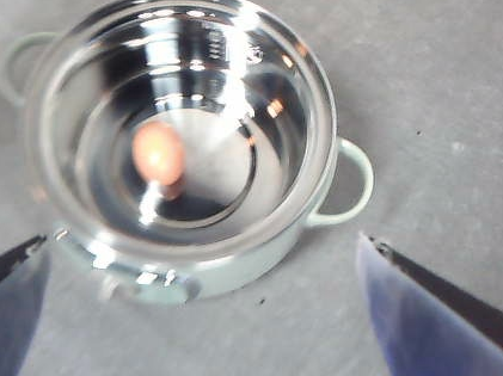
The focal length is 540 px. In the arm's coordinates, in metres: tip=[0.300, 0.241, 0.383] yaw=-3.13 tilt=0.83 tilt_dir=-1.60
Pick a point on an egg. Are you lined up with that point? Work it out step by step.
Egg: at (159, 153)
Spot straight below the gripper: (193, 363)
Offset right in the image ≈ -0.033 m
Offset up in the image ≈ 0.153 m
Image right, in the arm's axes = (cos(yaw), sin(yaw)) = (cos(-3.13), sin(-3.13)) = (-1.000, -0.012)
Image up, in the arm's axes = (-sin(yaw), cos(yaw)) = (0.012, -1.000)
Move = offset right · image right + offset up · image up = -0.033 · (-1.000, -0.012) + 0.153 · (0.012, -1.000) = (0.035, -0.153) m
Goal = tip + move = (0.300, 0.241) + (0.035, -0.153) = (0.335, 0.088) m
Length of the move = √(0.035² + (-0.153)²) = 0.157 m
Lined up (within 0.02 m)? 0.157 ≥ 0.02, so no
